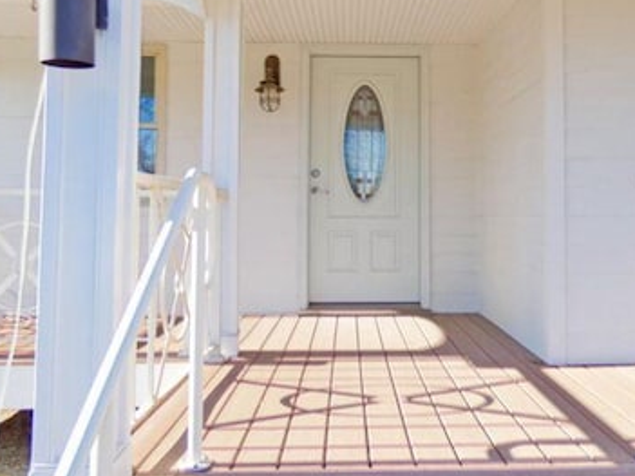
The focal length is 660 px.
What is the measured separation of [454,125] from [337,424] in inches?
136

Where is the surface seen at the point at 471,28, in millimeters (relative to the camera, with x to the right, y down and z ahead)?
(1210, -1651, 4978)

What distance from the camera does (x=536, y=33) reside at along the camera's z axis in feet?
12.4

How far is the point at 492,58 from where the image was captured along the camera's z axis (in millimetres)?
4899

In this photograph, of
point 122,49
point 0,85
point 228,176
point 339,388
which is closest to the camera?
point 122,49

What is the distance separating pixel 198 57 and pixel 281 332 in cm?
231

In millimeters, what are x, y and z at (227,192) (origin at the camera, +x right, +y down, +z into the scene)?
(-517, -272, 3906)

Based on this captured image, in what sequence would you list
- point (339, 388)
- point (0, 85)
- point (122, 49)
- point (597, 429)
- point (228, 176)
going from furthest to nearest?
point (0, 85)
point (228, 176)
point (339, 388)
point (597, 429)
point (122, 49)

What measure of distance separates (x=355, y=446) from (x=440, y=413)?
0.51 metres

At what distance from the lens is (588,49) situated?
3534 mm

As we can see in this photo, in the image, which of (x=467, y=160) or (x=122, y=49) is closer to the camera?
(x=122, y=49)

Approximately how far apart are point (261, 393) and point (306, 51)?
3.28m

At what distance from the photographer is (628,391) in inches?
119

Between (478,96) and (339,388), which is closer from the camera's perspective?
(339,388)

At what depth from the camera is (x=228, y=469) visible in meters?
2.20

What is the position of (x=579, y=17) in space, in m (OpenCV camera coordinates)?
(1.49, -1.25, 3.52)

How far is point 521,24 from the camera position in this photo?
13.5 feet

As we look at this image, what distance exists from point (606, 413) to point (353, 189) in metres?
3.30

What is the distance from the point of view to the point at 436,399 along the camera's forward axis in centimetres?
295

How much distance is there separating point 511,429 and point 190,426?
3.81 ft

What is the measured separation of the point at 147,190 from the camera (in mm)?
3366

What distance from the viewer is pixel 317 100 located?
5.61m
